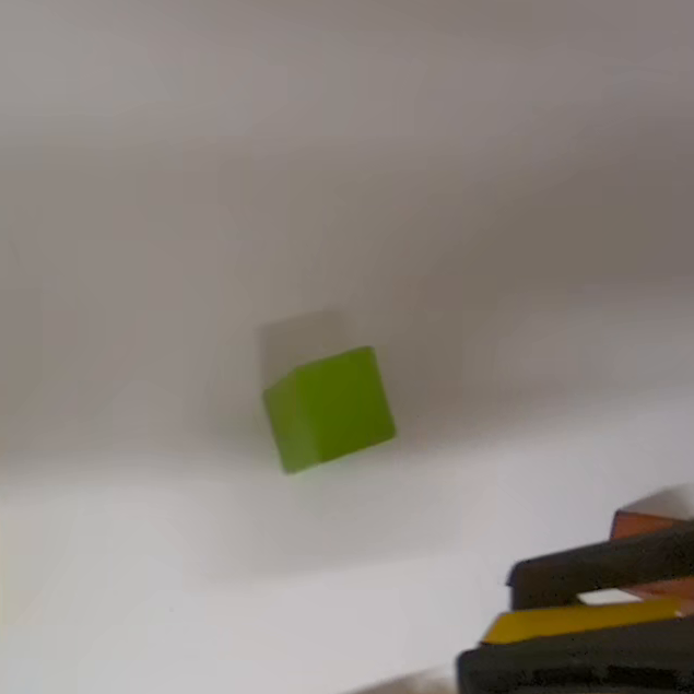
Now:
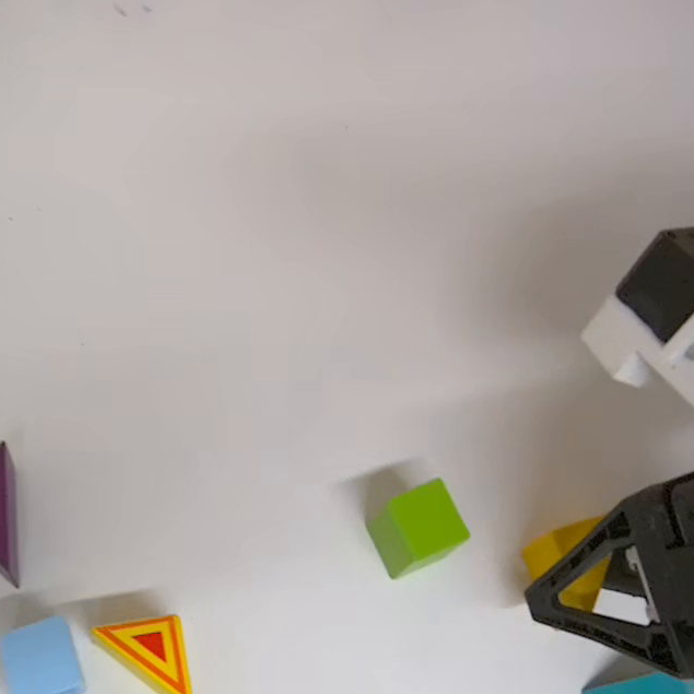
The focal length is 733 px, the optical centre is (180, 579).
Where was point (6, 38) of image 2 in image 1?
out of view
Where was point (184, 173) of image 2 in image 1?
out of view
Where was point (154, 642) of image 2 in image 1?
out of view
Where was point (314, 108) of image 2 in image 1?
out of view
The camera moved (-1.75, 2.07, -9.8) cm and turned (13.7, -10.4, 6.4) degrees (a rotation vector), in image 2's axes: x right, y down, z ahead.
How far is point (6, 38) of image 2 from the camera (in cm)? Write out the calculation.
In image 1: out of view, so can't triangulate
Estimated depth ≈ 42.3 cm
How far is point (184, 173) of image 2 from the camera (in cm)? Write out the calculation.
In image 1: out of view, so can't triangulate
Estimated depth ≈ 40.6 cm
